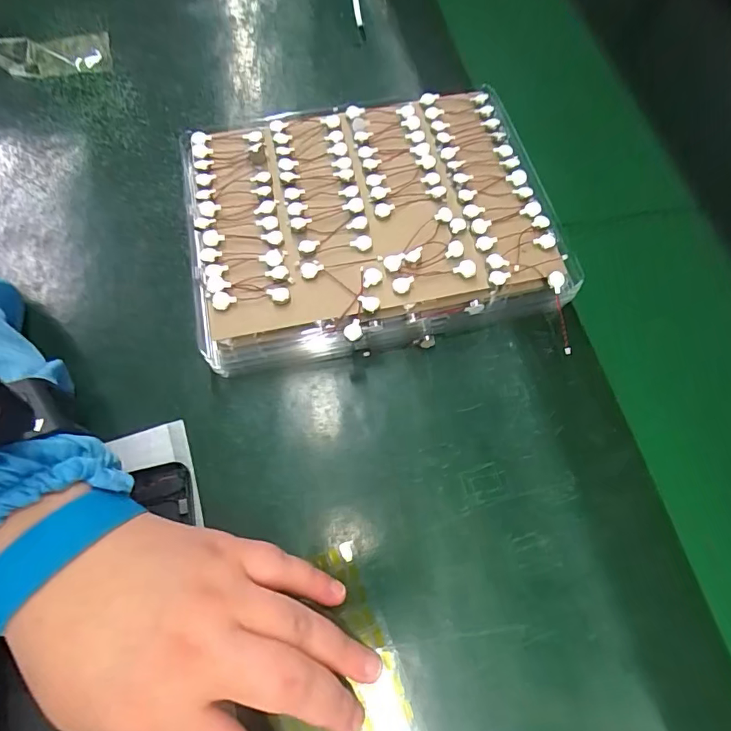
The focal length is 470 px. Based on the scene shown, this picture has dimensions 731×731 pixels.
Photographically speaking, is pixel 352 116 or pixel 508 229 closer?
pixel 508 229

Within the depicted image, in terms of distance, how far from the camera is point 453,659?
0.217m

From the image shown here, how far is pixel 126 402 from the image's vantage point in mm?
264

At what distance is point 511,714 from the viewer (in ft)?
0.689

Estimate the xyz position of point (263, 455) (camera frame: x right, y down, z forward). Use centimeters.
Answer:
(-5.5, 4.8, 25.4)

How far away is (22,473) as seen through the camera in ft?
0.597

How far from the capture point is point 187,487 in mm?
242

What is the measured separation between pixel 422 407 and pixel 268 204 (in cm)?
15.1

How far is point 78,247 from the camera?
307 millimetres

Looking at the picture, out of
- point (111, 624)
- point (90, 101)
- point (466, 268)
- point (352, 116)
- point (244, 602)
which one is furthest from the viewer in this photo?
point (90, 101)

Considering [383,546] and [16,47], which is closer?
[383,546]

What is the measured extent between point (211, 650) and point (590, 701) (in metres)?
0.167

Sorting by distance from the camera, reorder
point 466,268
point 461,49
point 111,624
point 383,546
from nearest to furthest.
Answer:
1. point 111,624
2. point 383,546
3. point 466,268
4. point 461,49

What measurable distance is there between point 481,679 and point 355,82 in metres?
0.416

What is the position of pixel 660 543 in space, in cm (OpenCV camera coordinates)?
(14.5, 8.7, 23.3)

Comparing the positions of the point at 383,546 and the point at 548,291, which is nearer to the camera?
the point at 383,546

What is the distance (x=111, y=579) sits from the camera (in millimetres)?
178

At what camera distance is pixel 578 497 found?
0.802 feet

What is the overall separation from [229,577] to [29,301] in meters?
0.216

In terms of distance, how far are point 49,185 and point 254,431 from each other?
231mm

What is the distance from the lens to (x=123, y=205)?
1.053ft

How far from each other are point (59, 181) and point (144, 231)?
0.075 meters

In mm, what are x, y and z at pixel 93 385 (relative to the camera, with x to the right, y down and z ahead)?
(-154, 11, 268)
